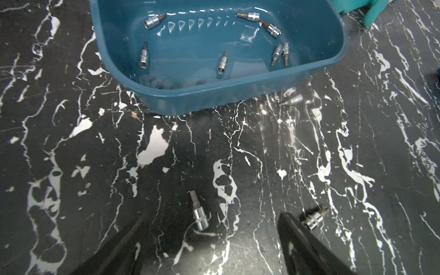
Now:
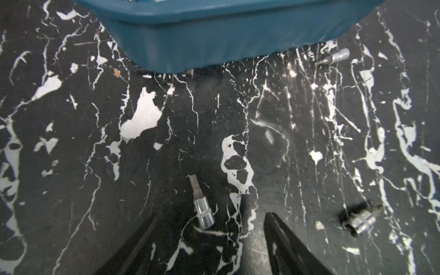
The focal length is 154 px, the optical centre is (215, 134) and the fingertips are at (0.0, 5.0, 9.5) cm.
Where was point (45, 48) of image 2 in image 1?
[79, 97]
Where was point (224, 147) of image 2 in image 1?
[215, 168]
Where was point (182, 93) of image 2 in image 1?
[183, 129]
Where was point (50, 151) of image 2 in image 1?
[84, 176]
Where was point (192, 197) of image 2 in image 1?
[192, 207]
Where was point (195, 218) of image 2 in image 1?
[194, 223]
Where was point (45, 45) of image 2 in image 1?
[79, 95]
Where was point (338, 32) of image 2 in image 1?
[293, 85]
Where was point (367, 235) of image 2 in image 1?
[320, 231]
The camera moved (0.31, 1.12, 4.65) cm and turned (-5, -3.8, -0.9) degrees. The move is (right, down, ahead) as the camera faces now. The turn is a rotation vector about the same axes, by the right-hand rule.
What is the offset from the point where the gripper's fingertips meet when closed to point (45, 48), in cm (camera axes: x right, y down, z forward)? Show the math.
In image 1: (79, 97)
Lens distortion: small
Without the rotation = (79, 97) rotated by (5, 3.8, 0.9) degrees = (94, 83)
Parallax in x = 94 − 45 = 49 px
Pixels from centre = 94 − 215 = -121 px
Depth = (focal length × move right − pixels from centre × move ahead) / parallax = (154 × 0.31 − (-121) × 4.65) / 49 = (47.74 − (-562.65)) / 49 = 610.39 / 49 = 12.5 cm
Right of the camera ≈ -13.9 cm
Down from the camera ≈ -6.6 cm
Offset = (right, down, depth) − fingertips = (-13.9, -6.6, 12.5) − (0.0, 5.0, 9.5) = (-13.9, -11.6, 3.0) cm
Between the fingers? no
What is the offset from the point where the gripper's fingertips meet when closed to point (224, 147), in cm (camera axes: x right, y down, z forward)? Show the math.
In image 1: (215, 168)
Lens distortion: small
Without the rotation = (215, 168) rotated by (5, 3.8, 0.9) degrees = (225, 154)
Parallax in y = 154 − 147 = 7 px, too small to triangulate
Depth by eye ≈ 12.4 cm
Right of the camera = (x − centre x) × depth / focal length = (224 − 215) × 12.4 / 154 = 0.7 cm
Down from the camera = (y − centre y) × depth / focal length = (147 − 134) × 12.4 / 154 = 1.0 cm
Offset = (right, down, depth) − fingertips = (0.7, 1.0, 12.4) − (0.0, 5.0, 9.5) = (0.7, -4.0, 2.9) cm
Between the fingers? no
